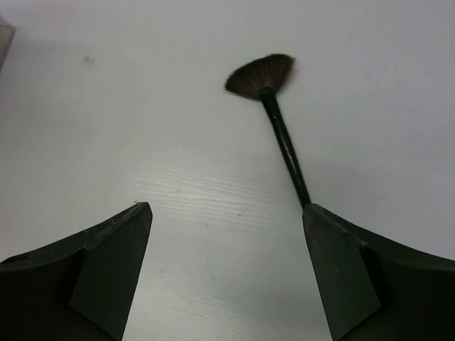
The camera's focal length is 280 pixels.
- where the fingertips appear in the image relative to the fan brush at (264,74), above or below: below
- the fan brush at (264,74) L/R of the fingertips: right
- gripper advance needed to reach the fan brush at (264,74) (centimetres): 20.2
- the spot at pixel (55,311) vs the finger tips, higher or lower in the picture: lower
